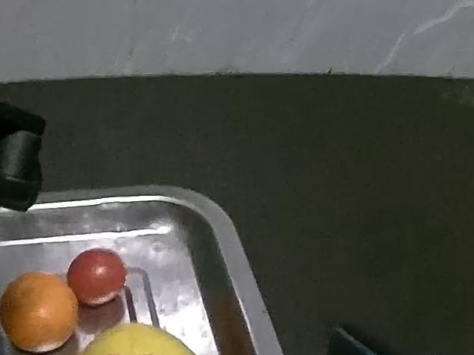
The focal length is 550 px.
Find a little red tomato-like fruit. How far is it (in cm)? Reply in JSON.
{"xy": [95, 274], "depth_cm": 22.4}
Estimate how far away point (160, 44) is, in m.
0.385
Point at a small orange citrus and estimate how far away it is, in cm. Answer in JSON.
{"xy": [39, 311], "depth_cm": 20.5}
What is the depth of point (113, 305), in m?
0.240
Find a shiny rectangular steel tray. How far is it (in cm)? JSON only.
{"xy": [240, 274], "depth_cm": 24.0}
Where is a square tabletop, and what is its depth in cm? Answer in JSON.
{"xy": [424, 200], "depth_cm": 30.9}
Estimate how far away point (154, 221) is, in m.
0.275
